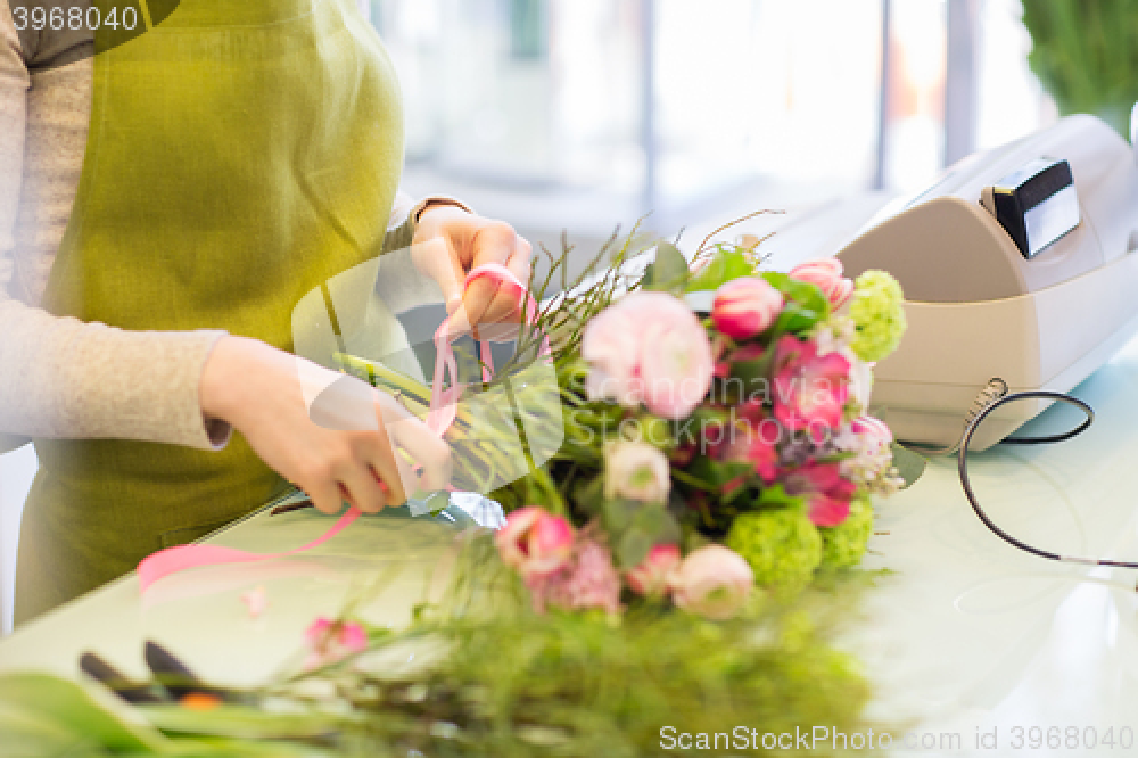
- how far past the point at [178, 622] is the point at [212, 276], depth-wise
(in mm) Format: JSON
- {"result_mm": 177}
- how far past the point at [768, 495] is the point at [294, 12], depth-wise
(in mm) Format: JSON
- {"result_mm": 219}
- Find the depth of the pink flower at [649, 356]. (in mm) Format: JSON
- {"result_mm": 813}
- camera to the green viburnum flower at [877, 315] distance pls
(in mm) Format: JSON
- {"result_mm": 908}
